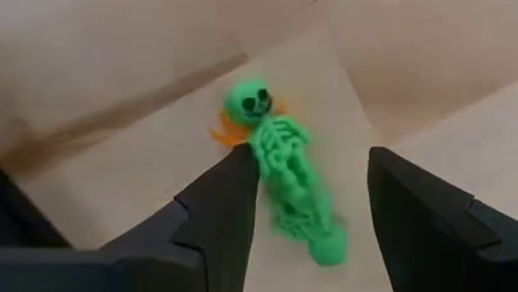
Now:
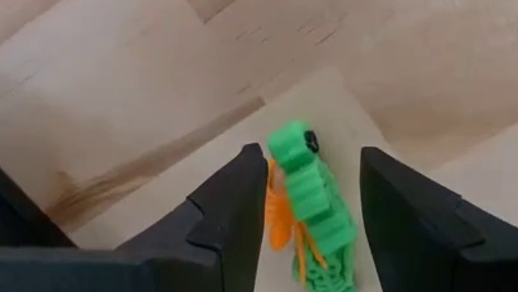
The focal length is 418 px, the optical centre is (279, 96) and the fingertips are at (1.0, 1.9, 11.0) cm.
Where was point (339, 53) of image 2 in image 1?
[330, 15]
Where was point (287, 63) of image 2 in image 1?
[276, 21]
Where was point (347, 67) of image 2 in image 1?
[335, 29]
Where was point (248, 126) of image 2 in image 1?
[229, 82]
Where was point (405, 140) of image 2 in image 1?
[381, 109]
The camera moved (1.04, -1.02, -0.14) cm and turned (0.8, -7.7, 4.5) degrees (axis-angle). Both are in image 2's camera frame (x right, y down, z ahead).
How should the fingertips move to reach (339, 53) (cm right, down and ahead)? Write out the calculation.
In image 1: (330, 15)
Lens distortion: small
With the camera's turn undone = (330, 15) rotated by (-0.8, 7.7, -4.5) degrees = (382, 13)
Disparity in x = 382 − 339 = 43 px
Pixels from centre = 382 − 279 = 103 px
Depth = (focal length × move right − pixels from centre × move ahead) / disparity = (418 × 1.04 − 103 × (-0.14)) / 43 = (434.72 − (-14.42)) / 43 = 449.14 / 43 = 10.4 cm
Right of the camera = (x − centre x) × depth / focal length = (339 − 279) × 10.4 / 418 = 1.5 cm
Down from the camera = (y − centre y) × depth / focal length = (53 − 96) × 10.4 / 418 = -1.1 cm
Offset = (right, down, depth) − fingertips = (1.5, -1.1, 10.4) − (1.0, 1.9, 11.0) = (0.5, -3.0, -0.6) cm
Between the fingers? no
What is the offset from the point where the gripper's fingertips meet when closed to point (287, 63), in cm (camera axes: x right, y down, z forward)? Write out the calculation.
In image 1: (276, 21)
Lens distortion: small
With the camera's turn undone = (276, 21) rotated by (-0.8, 7.7, -4.5) degrees = (327, 25)
Disparity in x = 327 − 287 = 40 px
Pixels from centre = 327 − 279 = 48 px
Depth = (focal length × move right − pixels from centre × move ahead) / disparity = (418 × 1.04 − 48 × (-0.14)) / 40 = (434.72 − (-6.72)) / 40 = 441.44 / 40 = 11.0 cm
Right of the camera = (x − centre x) × depth / focal length = (287 − 279) × 11.0 / 418 = 0.2 cm
Down from the camera = (y − centre y) × depth / focal length = (63 − 96) × 11.0 / 418 = -0.9 cm
Offset = (right, down, depth) − fingertips = (0.2, -0.9, 11.0) − (1.0, 1.9, 11.0) = (-0.8, -2.8, 0.0) cm
Between the fingers? no
